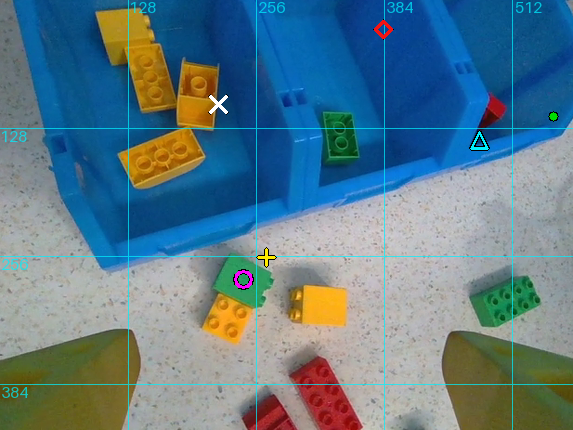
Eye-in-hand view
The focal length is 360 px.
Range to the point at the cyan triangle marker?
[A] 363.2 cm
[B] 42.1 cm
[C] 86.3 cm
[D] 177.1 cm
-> [B]
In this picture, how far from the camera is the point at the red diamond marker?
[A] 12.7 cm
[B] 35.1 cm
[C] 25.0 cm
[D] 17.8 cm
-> [B]
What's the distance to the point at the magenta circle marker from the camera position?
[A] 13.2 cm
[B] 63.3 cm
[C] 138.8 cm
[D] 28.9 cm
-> [D]
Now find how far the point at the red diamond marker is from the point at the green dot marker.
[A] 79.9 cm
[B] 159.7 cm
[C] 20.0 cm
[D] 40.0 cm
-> [C]
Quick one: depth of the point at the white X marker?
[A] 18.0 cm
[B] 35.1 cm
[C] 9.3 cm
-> [B]
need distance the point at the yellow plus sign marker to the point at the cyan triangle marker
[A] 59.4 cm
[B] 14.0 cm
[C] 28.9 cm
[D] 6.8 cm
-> [C]
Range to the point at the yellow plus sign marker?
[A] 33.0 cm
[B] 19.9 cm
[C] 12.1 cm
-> [A]
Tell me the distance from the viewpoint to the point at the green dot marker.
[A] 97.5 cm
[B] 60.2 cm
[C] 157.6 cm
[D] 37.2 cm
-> [D]
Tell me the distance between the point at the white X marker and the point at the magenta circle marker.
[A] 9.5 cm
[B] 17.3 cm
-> [B]
